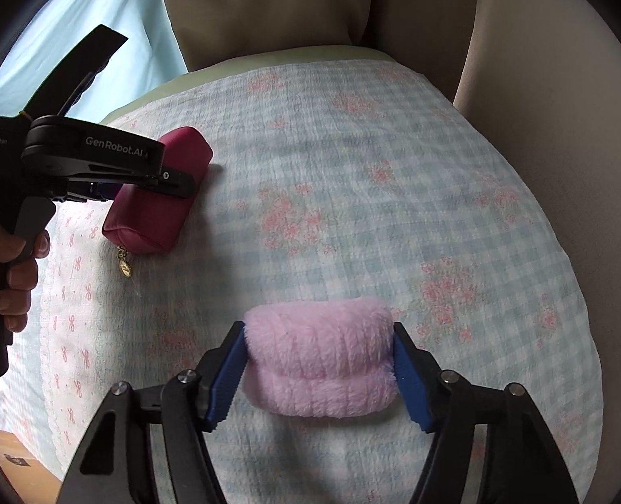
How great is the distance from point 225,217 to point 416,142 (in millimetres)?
169

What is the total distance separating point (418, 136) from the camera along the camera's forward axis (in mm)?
191

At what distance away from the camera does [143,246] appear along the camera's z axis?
0.15 m

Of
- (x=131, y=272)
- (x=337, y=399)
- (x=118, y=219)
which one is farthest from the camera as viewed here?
(x=131, y=272)

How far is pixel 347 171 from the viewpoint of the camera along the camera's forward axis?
17.8 cm

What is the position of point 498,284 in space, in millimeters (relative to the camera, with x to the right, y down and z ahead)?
(125, 20, 128)

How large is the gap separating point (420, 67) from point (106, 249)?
1.922ft

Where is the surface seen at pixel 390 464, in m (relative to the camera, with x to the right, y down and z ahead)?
(0.043, 0.115, 0.091)

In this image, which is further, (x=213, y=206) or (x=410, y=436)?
(x=213, y=206)

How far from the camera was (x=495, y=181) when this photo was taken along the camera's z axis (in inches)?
6.40

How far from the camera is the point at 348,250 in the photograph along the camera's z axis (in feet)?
0.49

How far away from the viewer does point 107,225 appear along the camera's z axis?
140 millimetres

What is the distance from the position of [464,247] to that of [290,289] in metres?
0.12

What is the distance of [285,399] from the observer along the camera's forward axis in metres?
0.09

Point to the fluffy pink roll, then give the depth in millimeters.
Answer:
(320, 358), 87 millimeters

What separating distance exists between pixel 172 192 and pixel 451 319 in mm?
199

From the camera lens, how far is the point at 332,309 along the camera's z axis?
9.8 centimetres

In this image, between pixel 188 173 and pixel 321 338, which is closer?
pixel 321 338
